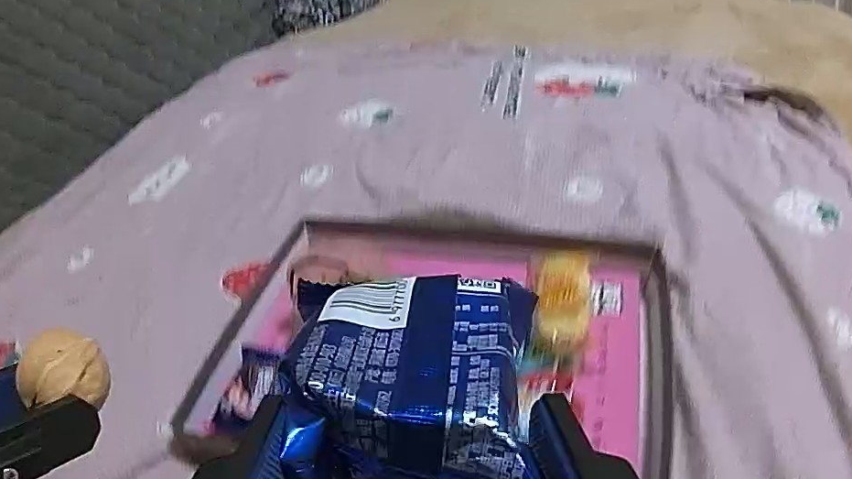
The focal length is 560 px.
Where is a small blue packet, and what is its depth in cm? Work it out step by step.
Location: (399, 375)
Opposite edges: (287, 406), (517, 399)
Size in the image = √((517 − 287)² + (406 − 399)²) = 230 px
Actual size ≈ 4.8 cm
Distance = focal length × actual size ÷ size in the image = 560 × 4.8 ÷ 230 = 11.7 cm
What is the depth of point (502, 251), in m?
0.455
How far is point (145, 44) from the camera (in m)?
0.872
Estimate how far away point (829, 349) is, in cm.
32.7
